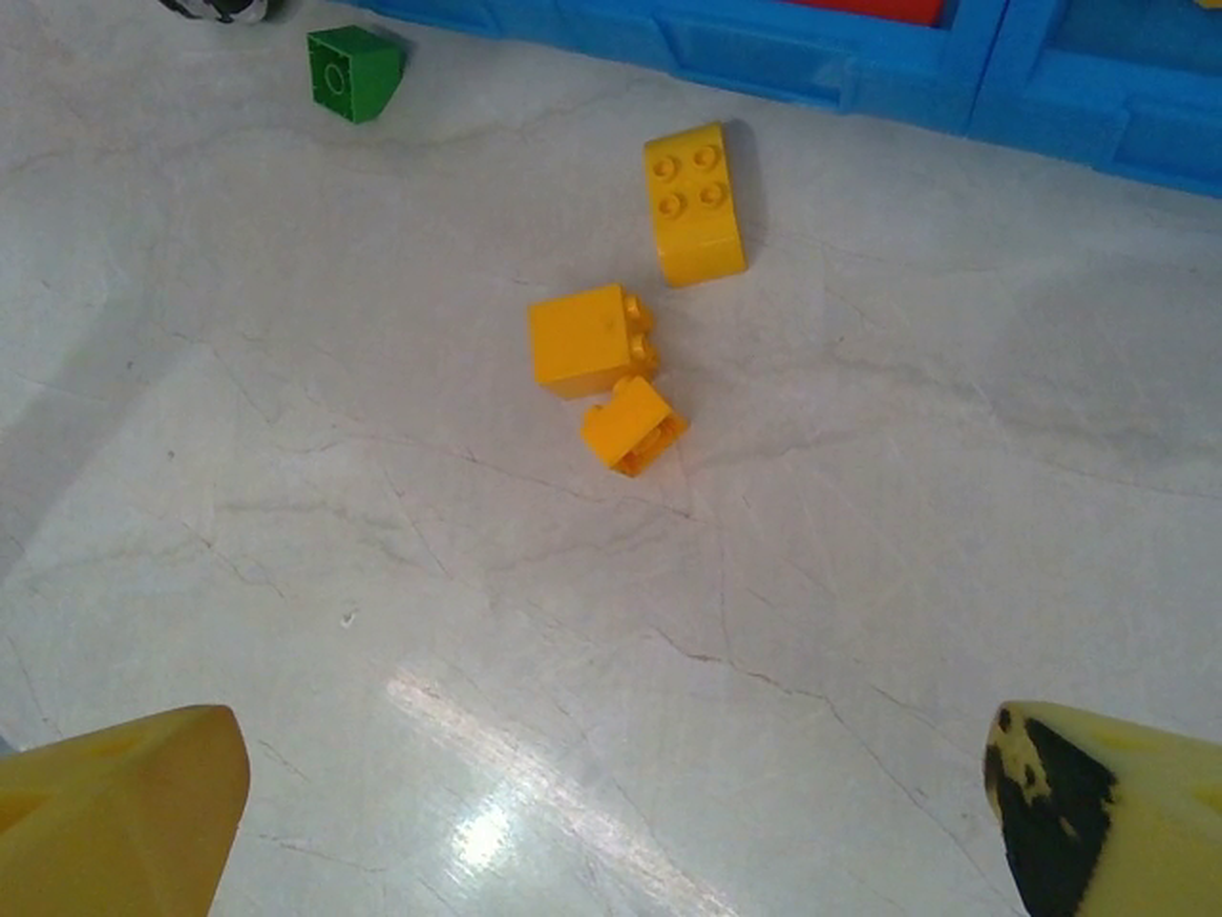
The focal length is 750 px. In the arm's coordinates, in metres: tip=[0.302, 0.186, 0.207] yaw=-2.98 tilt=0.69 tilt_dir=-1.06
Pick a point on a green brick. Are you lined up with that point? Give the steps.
Green brick: pixel (358, 65)
Going straight down, the gripper lands at: (756, 644)
Gap right in the picture ~ -0.164 m
Gap up in the picture ~ 0.258 m
Picture right, in the arm's axes = (cos(yaw), sin(yaw)) = (cos(-2.98), sin(-2.98)) = (-0.987, -0.161)
Picture up, in the arm's axes = (-sin(yaw), cos(yaw)) = (0.161, -0.987)
Move = gap right * picture right + gap up * picture up = -0.164 * (-0.987, -0.161) + 0.258 * (0.161, -0.987) = (0.203, -0.228) m
New position = tip + move = (0.302, 0.186) + (0.203, -0.228) = (0.505, -0.042) m
Distance to move = sqrt(0.203**2 + (-0.228)**2) = 0.305 m
Lined up (within 0.02 m)? 0.305 >= 0.02, so no
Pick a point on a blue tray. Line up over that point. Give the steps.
Blue tray: pixel (1110, 85)
Going straight down, the gripper lands at: (756, 644)
Gap right in the picture ~ 0.113 m
Gap up in the picture ~ 0.159 m
Picture right, in the arm's axes = (cos(yaw), sin(yaw)) = (cos(-2.98), sin(-2.98)) = (-0.987, -0.161)
Picture up, in the arm's axes = (-sin(yaw), cos(yaw)) = (0.161, -0.987)
Move = gap right * picture right + gap up * picture up = 0.113 * (-0.987, -0.161) + 0.159 * (0.161, -0.987) = (-0.086, -0.175) m
New position = tip + move = (0.302, 0.186) + (-0.086, -0.175) = (0.216, 0.011) m
Distance to move = sqrt((-0.086)**2 + (-0.175)**2) = 0.195 m
Lined up before moving (within 0.02 m)? 0.195 >= 0.02, so no
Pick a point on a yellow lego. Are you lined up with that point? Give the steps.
Yellow lego: pixel (697, 237)
Going straight down, the gripper lands at: (756, 644)
Gap right in the picture ~ -0.013 m
Gap up in the picture ~ 0.152 m
Picture right, in the arm's axes = (cos(yaw), sin(yaw)) = (cos(-2.98), sin(-2.98)) = (-0.987, -0.161)
Picture up, in the arm's axes = (-sin(yaw), cos(yaw)) = (0.161, -0.987)
Move = gap right * picture right + gap up * picture up = -0.013 * (-0.987, -0.161) + 0.152 * (0.161, -0.987) = (0.037, -0.148) m
New position = tip + move = (0.302, 0.186) + (0.037, -0.148) = (0.339, 0.038) m
Distance to move = sqrt(0.037**2 + (-0.148)**2) = 0.153 m
Lined up (within 0.02 m)? 0.153 >= 0.02, so no
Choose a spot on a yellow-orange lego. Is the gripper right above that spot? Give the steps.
Yellow-orange lego: pixel (631, 430)
Going straight down, the gripper lands at: (756, 644)
Gap right in the picture ~ -0.038 m
Gap up in the picture ~ 0.077 m
Picture right, in the arm's axes = (cos(yaw), sin(yaw)) = (cos(-2.98), sin(-2.98)) = (-0.987, -0.161)
Picture up, in the arm's axes = (-sin(yaw), cos(yaw)) = (0.161, -0.987)
Move = gap right * picture right + gap up * picture up = -0.038 * (-0.987, -0.161) + 0.077 * (0.161, -0.987) = (0.050, -0.070) m
New position = tip + move = (0.302, 0.186) + (0.050, -0.070) = (0.352, 0.116) m
Distance to move = sqrt(0.050**2 + (-0.070)**2) = 0.086 m
Lined up (within 0.02 m)? 0.086 >= 0.02, so no
